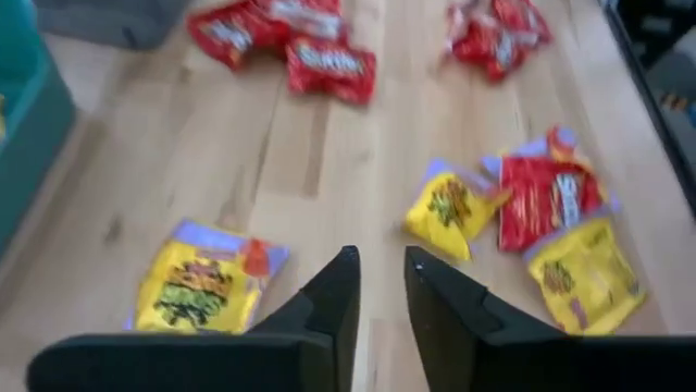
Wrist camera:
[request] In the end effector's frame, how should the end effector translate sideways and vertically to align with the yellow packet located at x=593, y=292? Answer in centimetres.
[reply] right: 15.3 cm / down: 8.4 cm
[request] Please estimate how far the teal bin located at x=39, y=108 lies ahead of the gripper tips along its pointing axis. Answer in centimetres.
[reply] around 12.6 cm
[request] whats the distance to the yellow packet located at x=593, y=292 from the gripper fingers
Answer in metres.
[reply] around 0.204 m
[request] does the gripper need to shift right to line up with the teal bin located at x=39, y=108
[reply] no
